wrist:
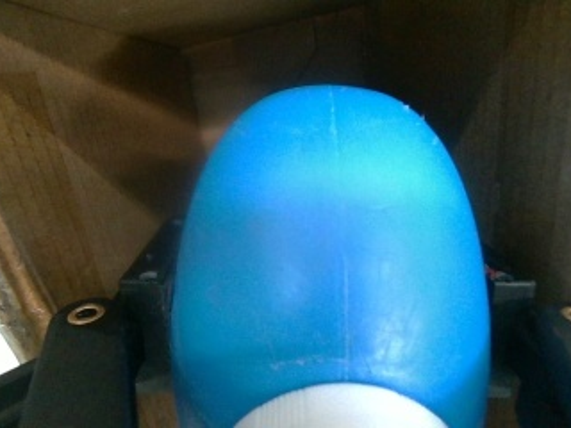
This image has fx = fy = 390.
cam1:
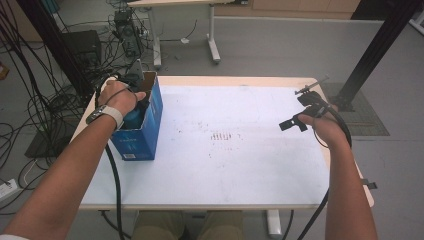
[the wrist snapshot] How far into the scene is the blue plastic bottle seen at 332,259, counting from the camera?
68 millimetres
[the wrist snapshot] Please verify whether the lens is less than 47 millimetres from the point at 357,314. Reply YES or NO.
NO
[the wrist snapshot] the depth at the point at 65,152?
89 millimetres
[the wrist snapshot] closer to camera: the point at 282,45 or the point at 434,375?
the point at 434,375
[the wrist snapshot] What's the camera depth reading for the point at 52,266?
74 millimetres
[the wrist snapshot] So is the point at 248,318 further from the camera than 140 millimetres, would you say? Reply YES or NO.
NO
